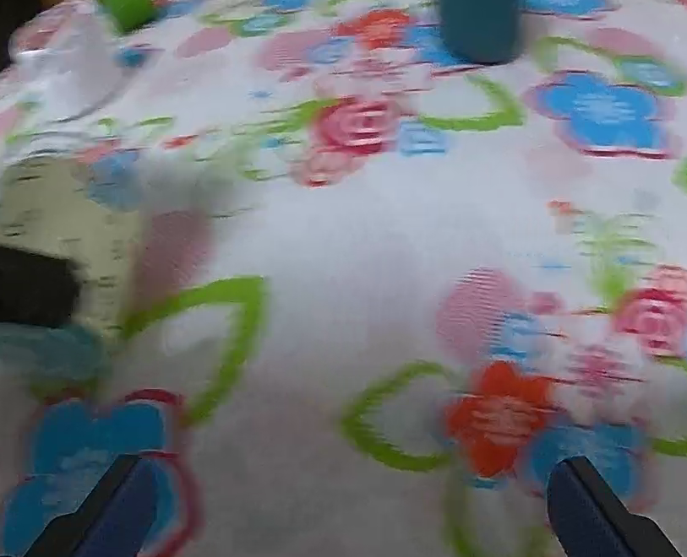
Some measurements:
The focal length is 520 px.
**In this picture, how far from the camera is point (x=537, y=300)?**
Roughly 0.177 metres from the viewpoint.

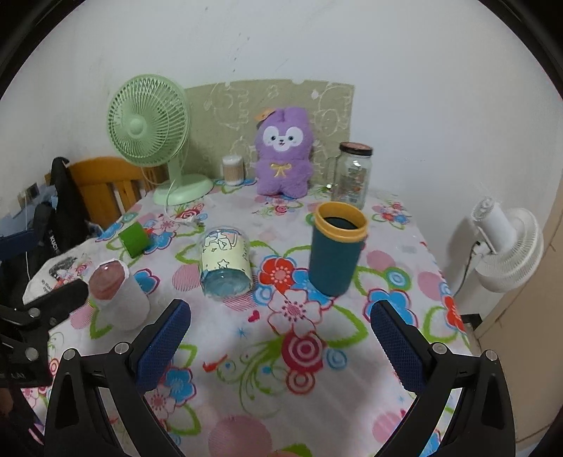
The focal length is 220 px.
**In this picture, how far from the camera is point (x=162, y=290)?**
Roughly 0.281 metres from the viewpoint.

